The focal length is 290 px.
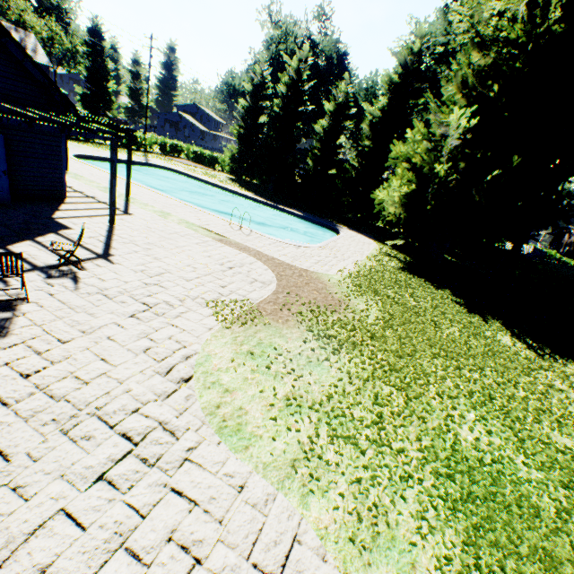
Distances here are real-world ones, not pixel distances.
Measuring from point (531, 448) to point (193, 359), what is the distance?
23.8 feet

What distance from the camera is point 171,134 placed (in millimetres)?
72562

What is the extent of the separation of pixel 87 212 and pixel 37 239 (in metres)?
3.48

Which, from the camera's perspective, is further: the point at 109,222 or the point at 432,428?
the point at 109,222

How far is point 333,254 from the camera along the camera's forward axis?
15.8 meters

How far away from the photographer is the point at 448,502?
4.33m

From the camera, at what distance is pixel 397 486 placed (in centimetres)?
444

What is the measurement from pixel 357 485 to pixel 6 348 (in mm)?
6016

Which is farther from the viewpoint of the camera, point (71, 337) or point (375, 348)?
point (375, 348)

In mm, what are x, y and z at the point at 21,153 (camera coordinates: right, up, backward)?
(-9350, 4699, -10125)

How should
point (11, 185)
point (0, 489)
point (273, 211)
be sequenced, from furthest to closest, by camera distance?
point (273, 211)
point (11, 185)
point (0, 489)

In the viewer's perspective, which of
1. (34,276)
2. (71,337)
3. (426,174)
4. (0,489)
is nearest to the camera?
(0,489)

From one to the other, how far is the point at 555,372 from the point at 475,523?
8.12m

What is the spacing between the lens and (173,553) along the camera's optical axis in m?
3.04

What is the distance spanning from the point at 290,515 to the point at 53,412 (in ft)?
11.6

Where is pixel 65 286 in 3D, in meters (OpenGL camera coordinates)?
(-5.13, 0.01, -6.66)

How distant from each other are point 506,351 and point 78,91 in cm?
7052

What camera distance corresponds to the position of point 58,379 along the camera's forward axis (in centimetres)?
448

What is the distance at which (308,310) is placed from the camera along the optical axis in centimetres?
881

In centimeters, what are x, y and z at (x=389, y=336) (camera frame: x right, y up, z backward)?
(314, -152, -877)

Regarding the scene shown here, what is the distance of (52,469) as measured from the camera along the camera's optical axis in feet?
11.2

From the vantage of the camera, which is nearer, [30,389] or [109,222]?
[30,389]

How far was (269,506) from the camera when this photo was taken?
3.69m
